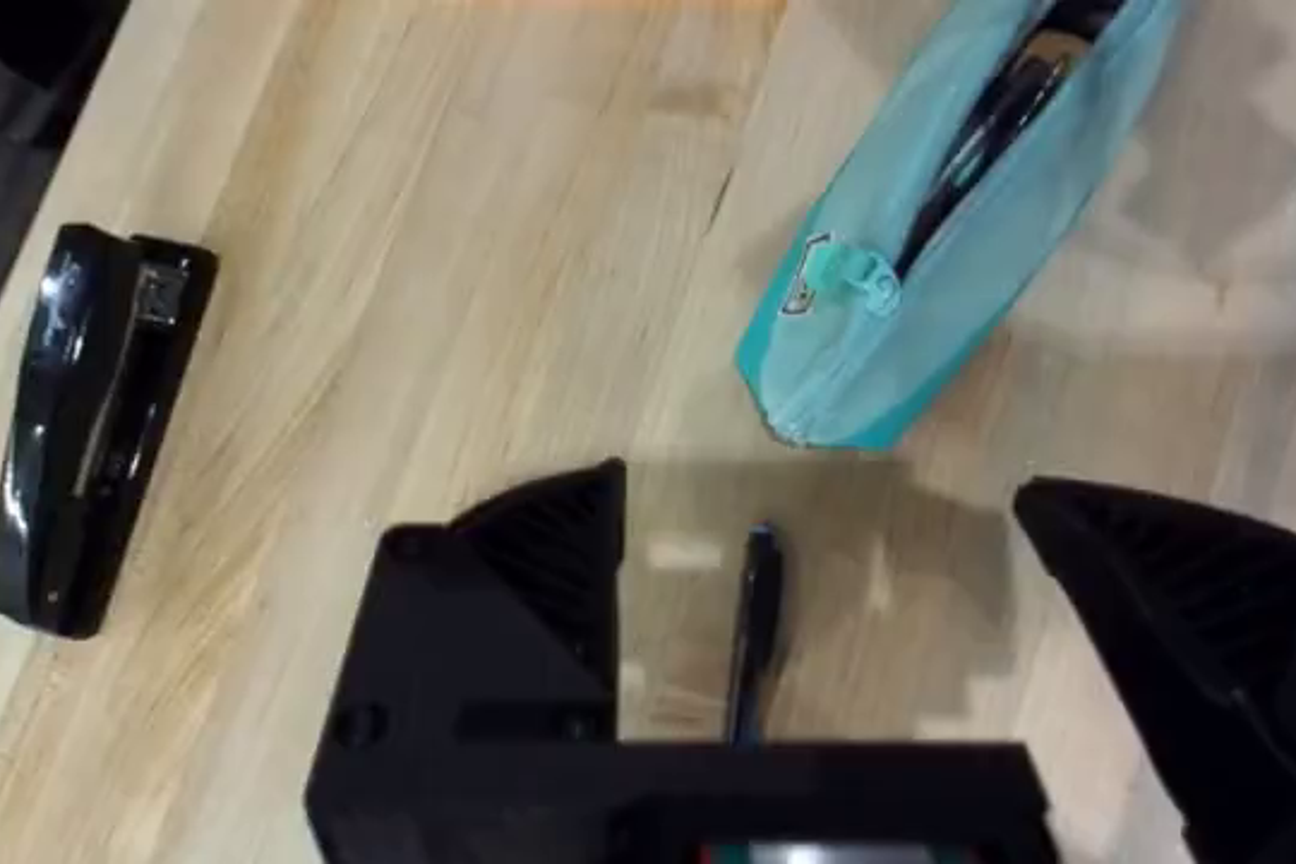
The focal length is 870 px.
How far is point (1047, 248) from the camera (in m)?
0.34
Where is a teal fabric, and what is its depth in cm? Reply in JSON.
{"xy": [860, 339], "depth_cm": 29.7}
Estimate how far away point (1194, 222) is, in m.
0.37
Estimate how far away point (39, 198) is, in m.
1.38
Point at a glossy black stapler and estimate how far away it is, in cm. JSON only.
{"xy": [123, 291], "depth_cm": 36.9}
